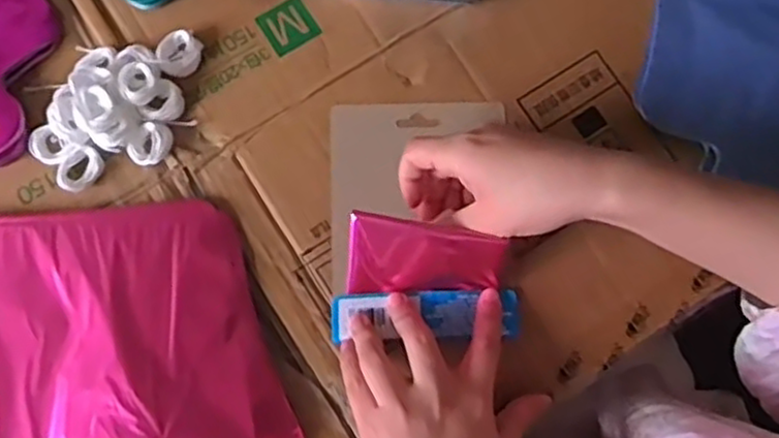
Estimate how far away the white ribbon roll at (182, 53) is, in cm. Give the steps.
Opposite edges: (154, 52), (202, 52)
Real size: about 3.0 cm
Size in the image = 202 - 154 = 48 px
Focal length: about 740 px
Depth = focal length * real size / size in the image = 740 * 3.0 / 48 = 46.2 cm
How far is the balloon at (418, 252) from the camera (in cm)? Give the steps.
Opposite edges: (348, 251), (505, 261)
Real size: about 9.5 cm
Size in the image = sqrt((505 - 348)^2 + (261 - 251)^2) = 157 px
Depth = focal length * real size / size in the image = 740 * 9.5 / 157 = 44.8 cm
